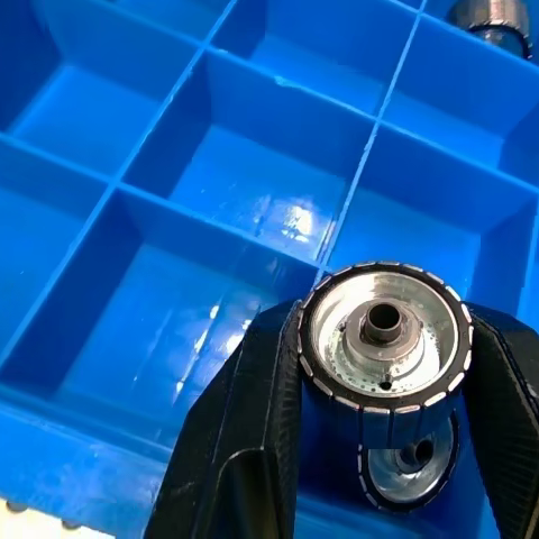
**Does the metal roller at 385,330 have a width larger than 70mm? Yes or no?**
no

